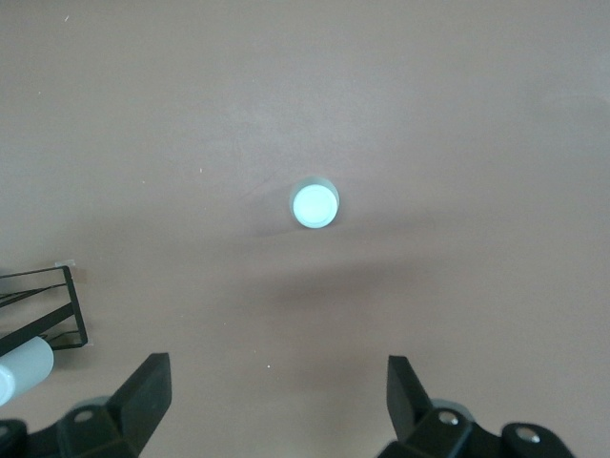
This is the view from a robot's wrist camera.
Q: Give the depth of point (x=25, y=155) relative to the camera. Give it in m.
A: 0.540
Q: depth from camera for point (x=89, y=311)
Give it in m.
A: 0.578
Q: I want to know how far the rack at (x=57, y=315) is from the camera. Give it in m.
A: 0.515
